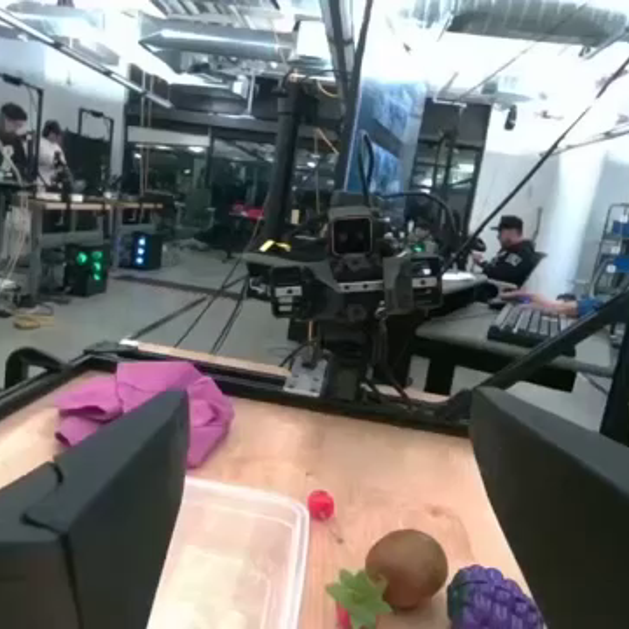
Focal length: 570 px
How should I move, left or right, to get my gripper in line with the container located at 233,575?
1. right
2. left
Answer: 2
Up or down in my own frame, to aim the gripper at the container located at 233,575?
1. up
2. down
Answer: 2
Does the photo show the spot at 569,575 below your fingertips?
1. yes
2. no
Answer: 1
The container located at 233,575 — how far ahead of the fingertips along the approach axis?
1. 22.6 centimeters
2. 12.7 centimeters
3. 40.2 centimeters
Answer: 1
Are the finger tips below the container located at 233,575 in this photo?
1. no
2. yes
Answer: 1
